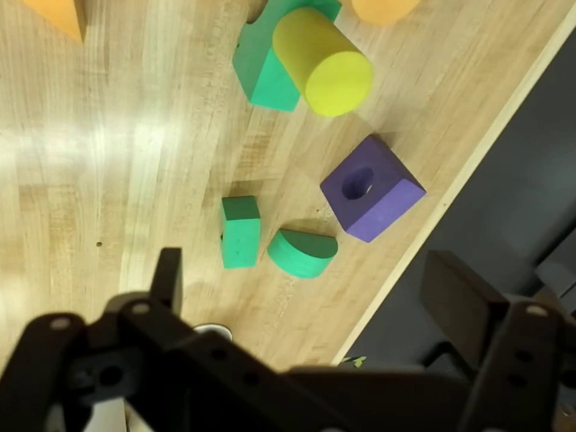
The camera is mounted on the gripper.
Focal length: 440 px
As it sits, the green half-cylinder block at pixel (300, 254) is 45 mm tall.
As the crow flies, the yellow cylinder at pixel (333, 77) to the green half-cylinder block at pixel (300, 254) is 287 mm.
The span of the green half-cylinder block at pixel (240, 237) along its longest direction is 80 mm.
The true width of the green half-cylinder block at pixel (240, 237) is 38 mm.
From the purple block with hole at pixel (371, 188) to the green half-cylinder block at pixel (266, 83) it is 170 mm.
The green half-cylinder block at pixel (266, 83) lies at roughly 312 mm from the camera.
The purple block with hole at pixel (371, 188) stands 78 mm high.
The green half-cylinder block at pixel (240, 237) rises 39 mm from the table.
